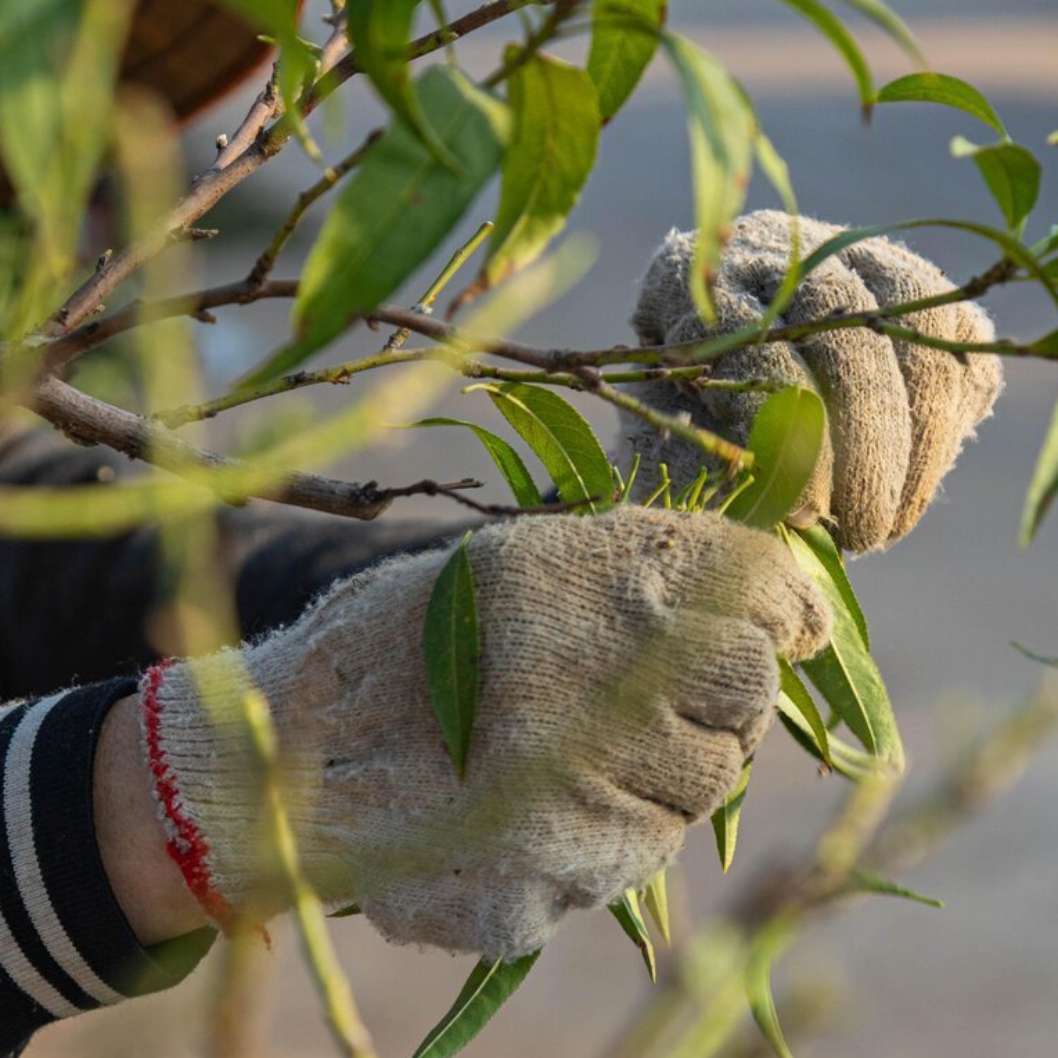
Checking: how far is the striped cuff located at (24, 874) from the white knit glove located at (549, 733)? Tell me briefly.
Looks like 13 centimetres.
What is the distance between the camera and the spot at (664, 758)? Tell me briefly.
Close to 88 centimetres.
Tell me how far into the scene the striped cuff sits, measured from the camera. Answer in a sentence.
I'd estimate 91 centimetres.
